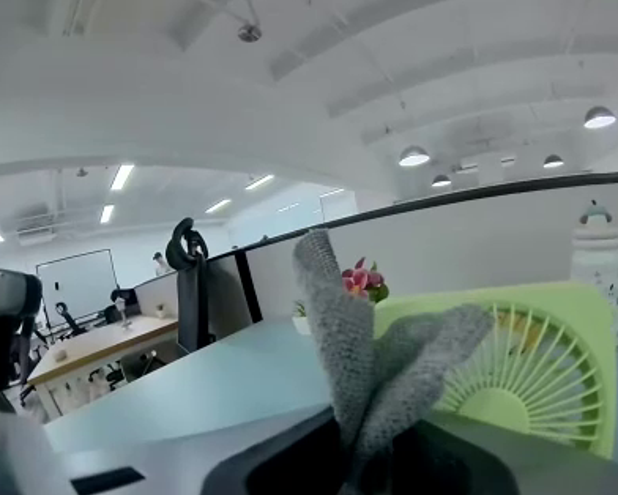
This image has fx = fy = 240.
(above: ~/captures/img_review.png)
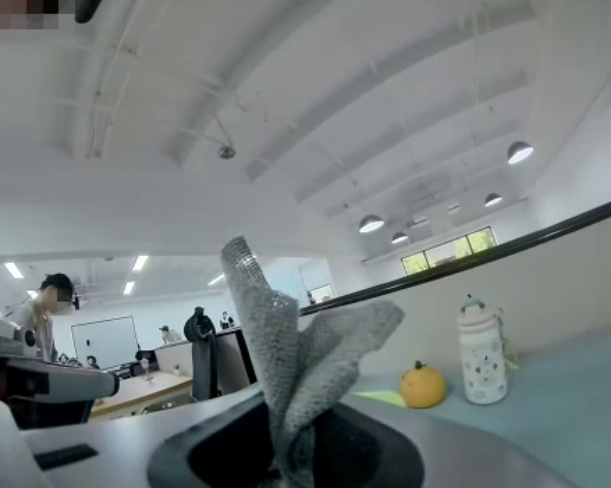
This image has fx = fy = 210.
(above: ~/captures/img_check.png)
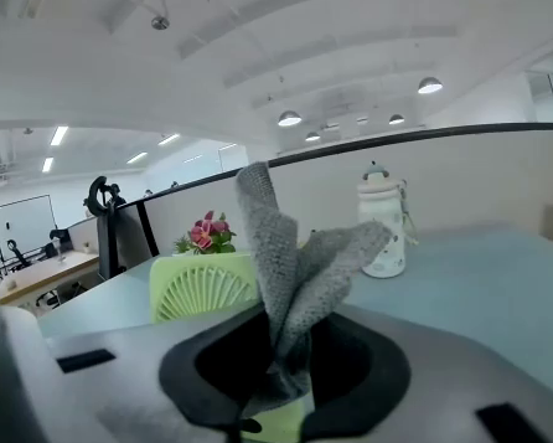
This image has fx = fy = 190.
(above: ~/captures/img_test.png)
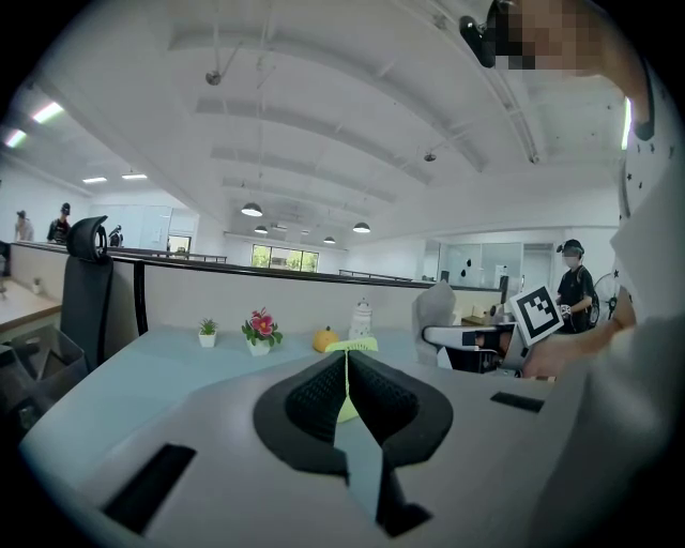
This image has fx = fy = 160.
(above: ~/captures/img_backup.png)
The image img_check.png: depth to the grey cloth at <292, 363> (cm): 7
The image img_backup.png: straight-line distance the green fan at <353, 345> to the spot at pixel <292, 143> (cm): 395
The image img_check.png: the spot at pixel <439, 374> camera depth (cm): 33
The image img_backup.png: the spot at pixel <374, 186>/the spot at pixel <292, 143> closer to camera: spot at pixel <292, 143>
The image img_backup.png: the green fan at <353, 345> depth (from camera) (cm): 32
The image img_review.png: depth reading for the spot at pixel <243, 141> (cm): 311
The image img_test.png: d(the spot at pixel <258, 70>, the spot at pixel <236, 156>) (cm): 238
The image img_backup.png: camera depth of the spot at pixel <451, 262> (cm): 474
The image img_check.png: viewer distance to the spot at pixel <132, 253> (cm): 213
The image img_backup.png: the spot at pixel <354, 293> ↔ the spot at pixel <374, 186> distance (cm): 439
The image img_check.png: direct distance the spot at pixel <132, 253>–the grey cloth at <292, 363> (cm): 295
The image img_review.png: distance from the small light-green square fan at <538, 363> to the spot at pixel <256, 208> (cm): 661
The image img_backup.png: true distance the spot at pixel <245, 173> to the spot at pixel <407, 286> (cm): 477
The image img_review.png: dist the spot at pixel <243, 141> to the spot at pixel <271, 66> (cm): 114
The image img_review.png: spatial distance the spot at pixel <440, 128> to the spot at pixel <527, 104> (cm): 182
